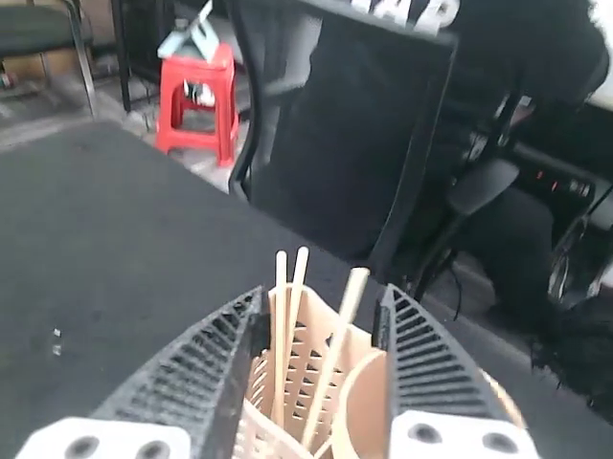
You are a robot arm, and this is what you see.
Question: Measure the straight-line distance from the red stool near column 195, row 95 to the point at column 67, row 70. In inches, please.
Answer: Just about 33.8 in.

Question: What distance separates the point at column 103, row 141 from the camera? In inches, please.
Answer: Roughly 23.8 in.

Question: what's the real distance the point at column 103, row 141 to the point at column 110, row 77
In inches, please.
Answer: ~79.8 in

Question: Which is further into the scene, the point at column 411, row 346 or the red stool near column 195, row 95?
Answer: The red stool near column 195, row 95, I'd say.

